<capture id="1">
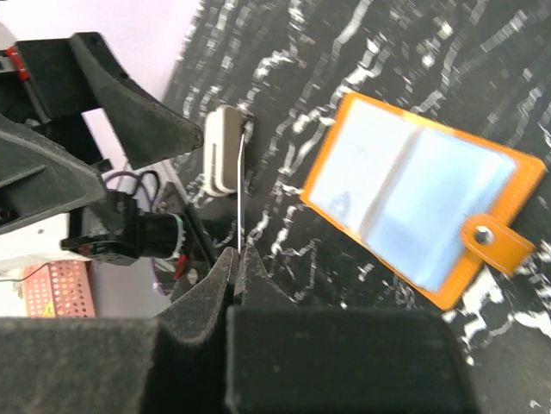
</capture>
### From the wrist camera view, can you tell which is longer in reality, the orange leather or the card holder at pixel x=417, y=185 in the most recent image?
card holder

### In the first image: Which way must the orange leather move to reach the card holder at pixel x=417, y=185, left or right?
left

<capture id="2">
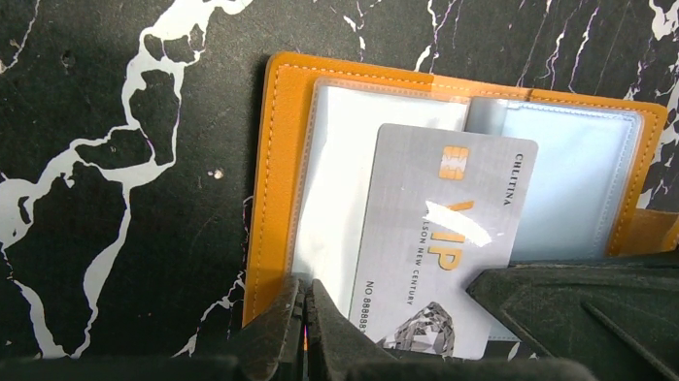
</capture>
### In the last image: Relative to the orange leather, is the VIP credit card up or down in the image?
down

